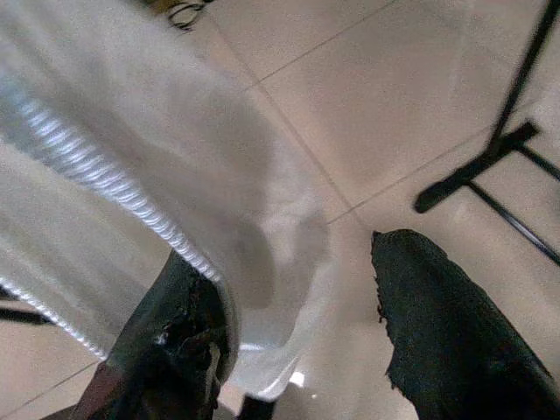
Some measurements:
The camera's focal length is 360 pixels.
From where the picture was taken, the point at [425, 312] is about 0.070 metres away.
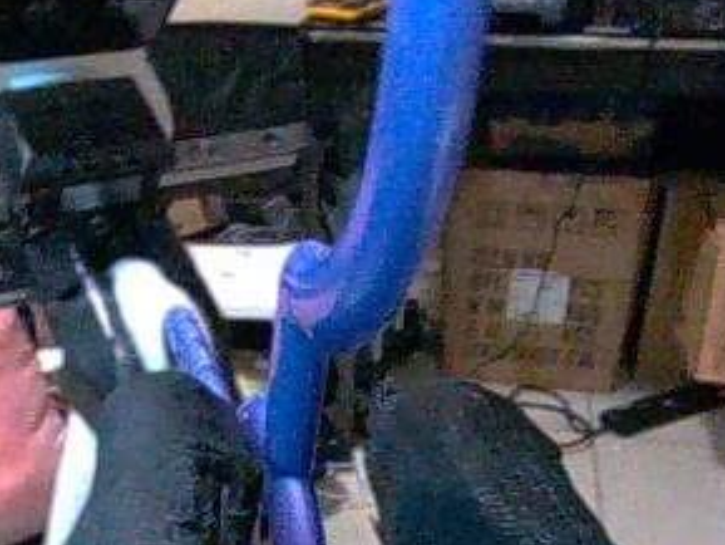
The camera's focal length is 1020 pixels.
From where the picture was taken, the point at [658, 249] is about 1.564 metres away.
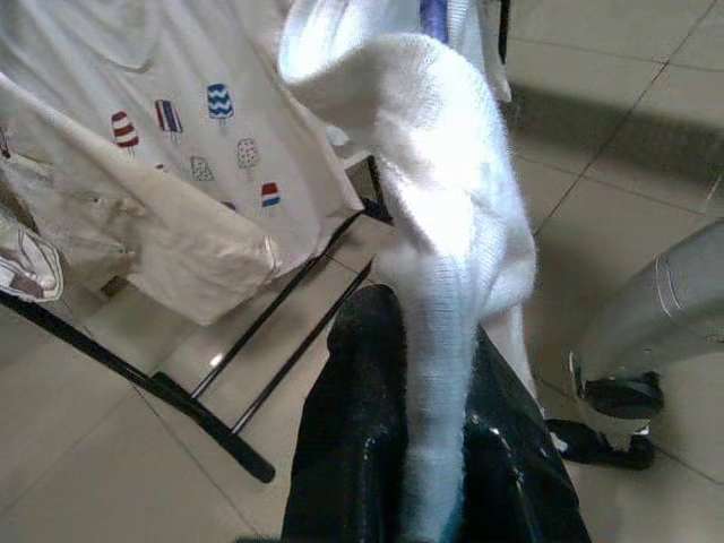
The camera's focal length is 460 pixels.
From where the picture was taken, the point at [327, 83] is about 0.082 metres away.
